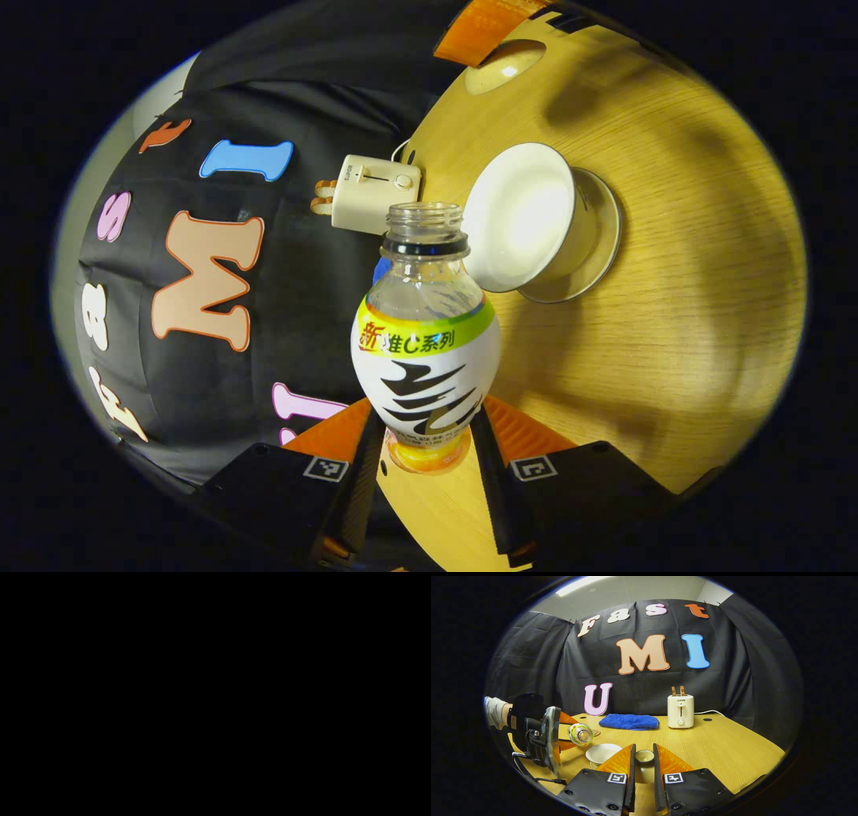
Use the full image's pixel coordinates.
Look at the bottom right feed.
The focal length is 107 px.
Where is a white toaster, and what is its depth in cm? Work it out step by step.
Pixel: (680, 711)
Endpoints: (667, 711), (694, 711)
Apparent span = 694 − 667 = 27 px
Actual span ≈ 12.7 cm
Depth = focal length × actual span ÷ apparent span = 107 × 12.7 ÷ 27 = 50.3 cm
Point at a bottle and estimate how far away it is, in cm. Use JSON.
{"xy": [580, 735], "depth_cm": 21.5}
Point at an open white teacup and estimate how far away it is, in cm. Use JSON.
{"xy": [603, 753], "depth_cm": 20.8}
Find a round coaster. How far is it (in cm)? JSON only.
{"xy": [595, 732], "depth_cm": 46.4}
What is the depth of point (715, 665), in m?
0.58
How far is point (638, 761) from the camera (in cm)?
10.6
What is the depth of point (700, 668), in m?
0.64
